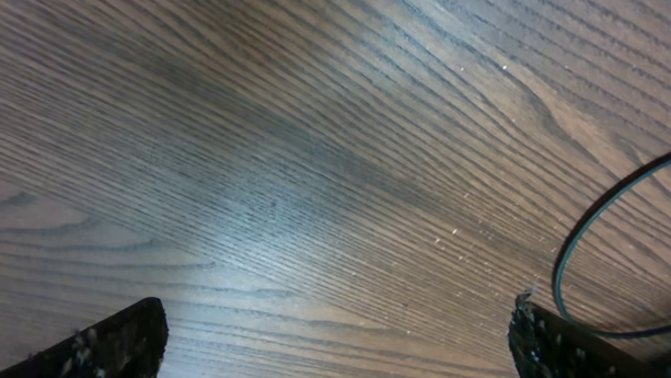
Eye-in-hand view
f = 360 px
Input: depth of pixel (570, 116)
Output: About 17.0cm
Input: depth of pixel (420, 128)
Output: About 16.8cm
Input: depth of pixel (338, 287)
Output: About 20.9cm
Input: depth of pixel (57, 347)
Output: About 6.5cm
